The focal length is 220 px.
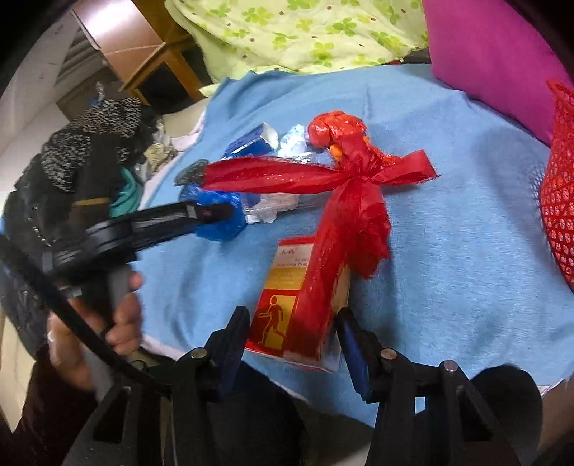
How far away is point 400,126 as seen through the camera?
0.23 m

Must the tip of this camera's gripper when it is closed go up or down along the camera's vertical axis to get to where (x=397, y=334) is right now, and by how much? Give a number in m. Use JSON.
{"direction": "down", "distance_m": 0.021}

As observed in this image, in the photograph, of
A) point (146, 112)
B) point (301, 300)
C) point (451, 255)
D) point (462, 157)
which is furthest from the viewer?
point (146, 112)

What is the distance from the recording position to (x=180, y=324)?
0.790 feet

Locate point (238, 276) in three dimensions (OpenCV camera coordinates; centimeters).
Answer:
(-5.5, 2.5, 22.5)

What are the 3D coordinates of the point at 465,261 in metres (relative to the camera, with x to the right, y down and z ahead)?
(0.140, 0.007, 0.135)

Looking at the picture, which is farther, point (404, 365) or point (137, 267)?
point (137, 267)

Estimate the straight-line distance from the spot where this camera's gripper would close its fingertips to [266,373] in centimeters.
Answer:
8.5

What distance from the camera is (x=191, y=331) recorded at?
9.08 inches

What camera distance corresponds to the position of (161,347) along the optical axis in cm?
25.8

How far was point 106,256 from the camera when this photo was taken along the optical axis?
10.4cm

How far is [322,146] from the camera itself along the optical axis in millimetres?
244

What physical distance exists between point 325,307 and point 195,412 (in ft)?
0.26

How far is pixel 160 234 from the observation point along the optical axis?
0.415ft

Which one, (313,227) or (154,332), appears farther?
(154,332)

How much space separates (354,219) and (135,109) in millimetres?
1098

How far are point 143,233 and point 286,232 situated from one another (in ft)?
0.45

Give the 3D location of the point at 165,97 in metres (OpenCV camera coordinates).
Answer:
(-0.641, -0.797, 0.782)

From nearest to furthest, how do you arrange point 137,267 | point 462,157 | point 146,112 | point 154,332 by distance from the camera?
point 462,157 → point 154,332 → point 137,267 → point 146,112

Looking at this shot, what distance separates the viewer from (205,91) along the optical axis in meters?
0.71

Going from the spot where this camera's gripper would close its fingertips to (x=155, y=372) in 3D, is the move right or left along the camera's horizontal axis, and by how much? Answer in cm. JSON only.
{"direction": "left", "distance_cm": 5.5}

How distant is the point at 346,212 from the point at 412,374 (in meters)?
0.11

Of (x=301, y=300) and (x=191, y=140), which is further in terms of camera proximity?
(x=191, y=140)

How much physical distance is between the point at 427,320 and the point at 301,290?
0.324ft

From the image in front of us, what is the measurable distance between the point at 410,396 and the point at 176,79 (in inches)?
48.40

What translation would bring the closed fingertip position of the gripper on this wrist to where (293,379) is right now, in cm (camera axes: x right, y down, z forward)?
(0.1, 6.6, 2.8)

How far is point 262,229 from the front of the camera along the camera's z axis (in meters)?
0.24
